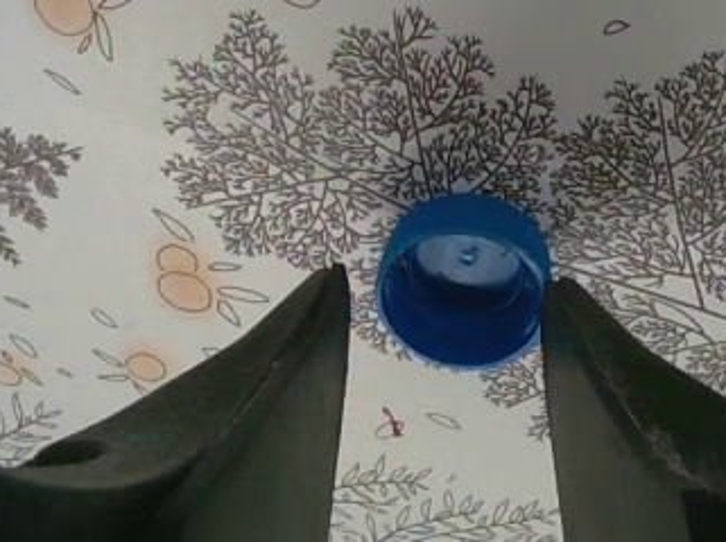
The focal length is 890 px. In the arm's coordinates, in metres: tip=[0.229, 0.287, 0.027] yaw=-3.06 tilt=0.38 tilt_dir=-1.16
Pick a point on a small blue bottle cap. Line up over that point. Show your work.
Small blue bottle cap: at (462, 283)
Where the gripper would land: (454, 250)
Offset right in the picture ≈ 0.001 m
Offset up in the picture ≈ -0.007 m
Picture right, in the arm's axes = (cos(yaw), sin(yaw)) = (cos(-3.06), sin(-3.06)) = (-0.997, -0.082)
Picture up, in the arm's axes = (-sin(yaw), cos(yaw)) = (0.082, -0.997)
Move = offset right × picture right + offset up × picture up = 0.001 × (-0.997, -0.082) + (-0.007) × (0.082, -0.997) = (-0.002, 0.007) m
New position = tip + move = (0.229, 0.287) + (-0.002, 0.007) = (0.227, 0.294) m
Length of the move = √((-0.002)² + 0.007²) = 0.007 m
Lined up to begin with (within 0.02 m)? 0.007 < 0.02, so yes
